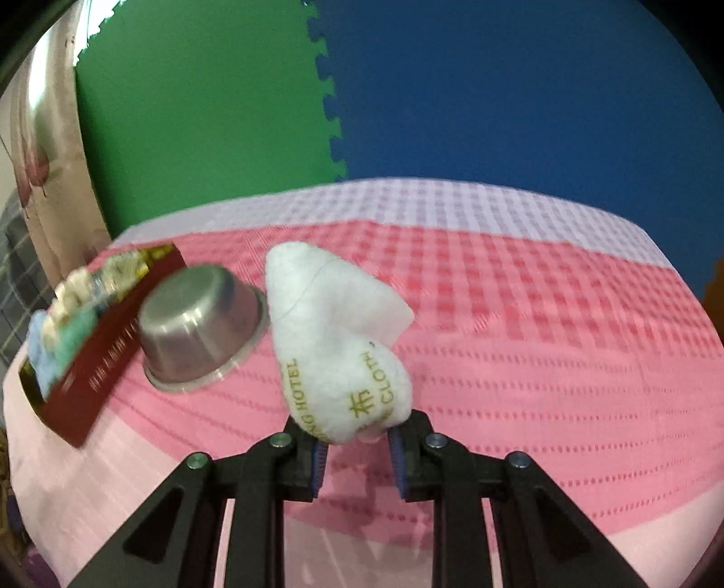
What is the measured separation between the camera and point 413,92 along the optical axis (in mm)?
327

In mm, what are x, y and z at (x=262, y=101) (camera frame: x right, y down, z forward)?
(-173, -380, 380)

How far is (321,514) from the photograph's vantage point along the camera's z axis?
10.4 cm

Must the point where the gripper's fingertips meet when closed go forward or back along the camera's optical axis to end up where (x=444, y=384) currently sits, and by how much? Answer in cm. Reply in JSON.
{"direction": "forward", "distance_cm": 2.2}

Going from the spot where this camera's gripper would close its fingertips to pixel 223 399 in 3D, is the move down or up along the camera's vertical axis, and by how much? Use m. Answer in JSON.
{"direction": "down", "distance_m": 0.022}

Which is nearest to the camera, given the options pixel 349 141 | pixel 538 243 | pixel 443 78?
pixel 538 243

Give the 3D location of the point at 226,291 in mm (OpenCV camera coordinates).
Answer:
(-96, -13, 189)

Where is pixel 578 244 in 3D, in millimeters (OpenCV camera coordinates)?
(271, -81, 254)

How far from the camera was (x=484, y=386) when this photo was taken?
5.73 inches

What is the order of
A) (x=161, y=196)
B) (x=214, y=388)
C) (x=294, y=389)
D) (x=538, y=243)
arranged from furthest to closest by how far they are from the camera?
(x=161, y=196)
(x=538, y=243)
(x=214, y=388)
(x=294, y=389)

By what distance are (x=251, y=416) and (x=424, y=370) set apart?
0.11m

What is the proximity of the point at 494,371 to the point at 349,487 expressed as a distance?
10.7cm

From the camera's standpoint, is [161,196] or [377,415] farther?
[161,196]

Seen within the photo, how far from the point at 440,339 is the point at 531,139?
0.39m

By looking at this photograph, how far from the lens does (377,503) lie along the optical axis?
0.11 metres

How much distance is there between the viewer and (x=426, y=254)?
0.848 feet

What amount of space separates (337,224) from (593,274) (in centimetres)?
29.8

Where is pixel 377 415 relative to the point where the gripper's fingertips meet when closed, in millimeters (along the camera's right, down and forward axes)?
(5, -6, -52)

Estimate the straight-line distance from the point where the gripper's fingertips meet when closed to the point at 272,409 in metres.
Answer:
0.06

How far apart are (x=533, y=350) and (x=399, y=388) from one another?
13.0 centimetres

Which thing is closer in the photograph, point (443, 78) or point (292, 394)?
point (292, 394)

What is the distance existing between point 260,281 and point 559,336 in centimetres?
26.4

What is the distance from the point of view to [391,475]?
11.7 cm

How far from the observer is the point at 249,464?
64 mm

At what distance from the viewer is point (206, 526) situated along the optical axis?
46 millimetres

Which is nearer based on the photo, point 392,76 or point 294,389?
point 294,389

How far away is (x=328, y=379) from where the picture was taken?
7.4 centimetres
